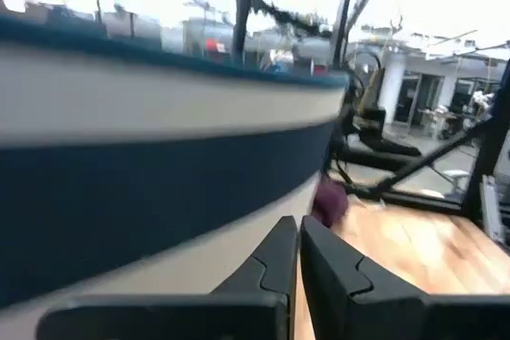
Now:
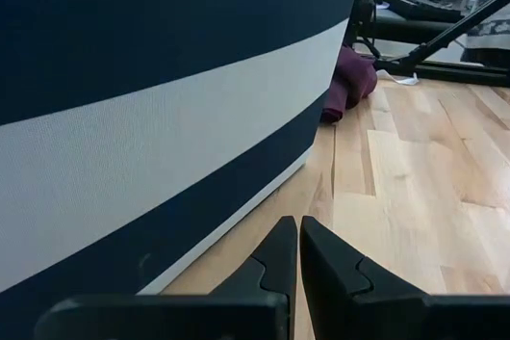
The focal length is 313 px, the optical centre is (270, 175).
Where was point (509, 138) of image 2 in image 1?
[463, 265]
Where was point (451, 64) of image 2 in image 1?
[413, 193]
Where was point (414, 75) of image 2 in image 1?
[381, 201]
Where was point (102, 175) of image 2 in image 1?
hidden
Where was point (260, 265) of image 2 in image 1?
on the gripper
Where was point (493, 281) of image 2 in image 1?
out of view
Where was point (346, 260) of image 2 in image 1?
on the gripper
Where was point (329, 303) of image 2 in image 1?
on the gripper
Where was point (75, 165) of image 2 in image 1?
hidden
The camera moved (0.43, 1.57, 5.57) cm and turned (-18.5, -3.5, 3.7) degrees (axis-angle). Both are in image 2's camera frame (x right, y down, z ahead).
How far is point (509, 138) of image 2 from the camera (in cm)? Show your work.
In image 1: (463, 265)
Lens distortion: small
Without the rotation = (463, 265) rotated by (18.5, 3.5, -3.7) degrees = (486, 150)
Disparity in x = 486 - 509 = -23 px
Pixels from centre = 486 - 270 = 216 px
Depth = (focal length · move right - pixels from centre · move ahead) / disparity = (313 · 0.43 - 216 · 5.57) / (-23) = (134.59 - 1203.12) / (-23) = -1068.53 / (-23) = 46.5 cm
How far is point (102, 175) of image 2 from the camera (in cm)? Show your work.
In image 1: hidden, so can't triangulate
Estimated depth ≈ 12.1 cm
